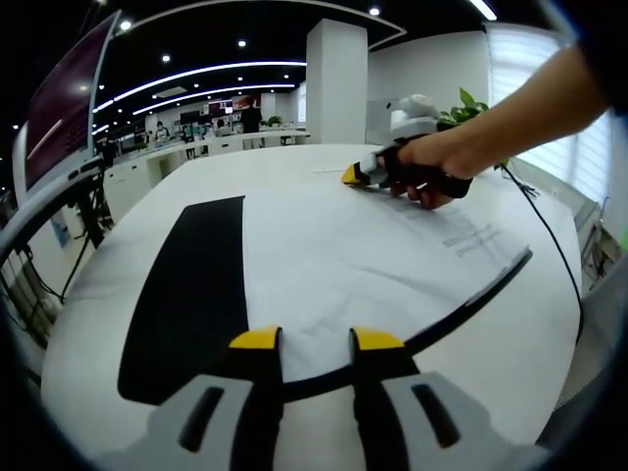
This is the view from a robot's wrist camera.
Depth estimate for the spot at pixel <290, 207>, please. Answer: It's 11.2 inches away.
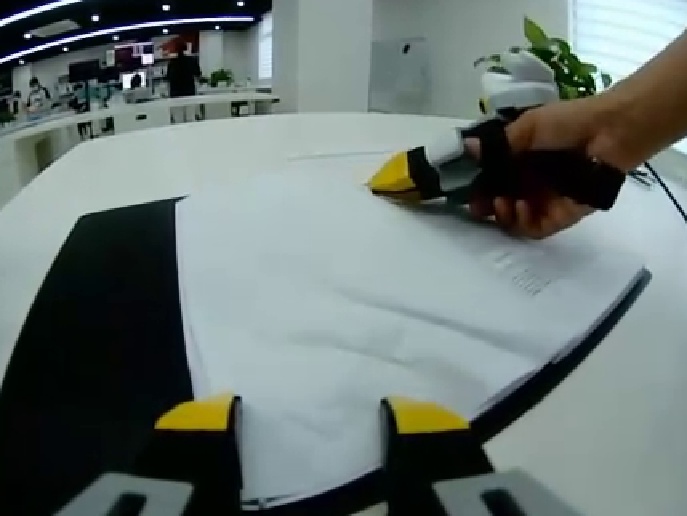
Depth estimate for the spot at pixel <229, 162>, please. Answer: It's 17.4 inches away.
